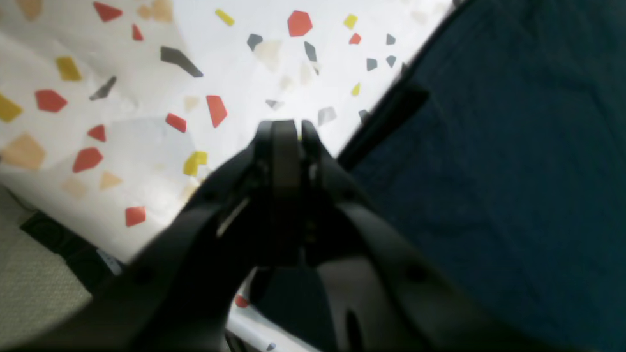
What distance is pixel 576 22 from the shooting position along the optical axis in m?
0.268

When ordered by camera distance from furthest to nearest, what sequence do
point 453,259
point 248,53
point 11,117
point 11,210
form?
point 11,210, point 453,259, point 248,53, point 11,117

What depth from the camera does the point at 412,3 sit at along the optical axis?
0.655ft

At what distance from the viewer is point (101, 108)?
0.131m

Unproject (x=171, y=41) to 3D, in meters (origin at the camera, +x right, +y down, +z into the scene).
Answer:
(-0.061, -0.058, 0.142)

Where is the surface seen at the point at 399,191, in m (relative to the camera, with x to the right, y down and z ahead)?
(0.051, 0.009, 0.211)

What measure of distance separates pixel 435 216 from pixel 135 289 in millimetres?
200

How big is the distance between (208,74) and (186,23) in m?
0.023

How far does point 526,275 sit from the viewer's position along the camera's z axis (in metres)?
0.279

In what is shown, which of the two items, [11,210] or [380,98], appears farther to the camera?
[11,210]

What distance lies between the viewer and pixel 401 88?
203 millimetres

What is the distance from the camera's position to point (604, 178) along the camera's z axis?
313mm

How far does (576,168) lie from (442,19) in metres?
0.178

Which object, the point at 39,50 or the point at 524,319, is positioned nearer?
the point at 39,50

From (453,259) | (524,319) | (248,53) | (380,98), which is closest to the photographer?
(248,53)

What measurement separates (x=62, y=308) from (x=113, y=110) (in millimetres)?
786

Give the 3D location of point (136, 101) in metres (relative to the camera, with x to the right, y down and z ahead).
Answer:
(-0.074, -0.031, 0.138)

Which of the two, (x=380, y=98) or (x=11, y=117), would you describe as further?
(x=380, y=98)

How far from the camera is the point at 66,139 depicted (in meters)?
0.122

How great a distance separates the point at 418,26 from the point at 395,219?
0.113 m

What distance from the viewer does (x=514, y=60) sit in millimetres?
244

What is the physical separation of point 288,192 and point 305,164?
1.1cm

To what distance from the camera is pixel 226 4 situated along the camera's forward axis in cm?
15.1
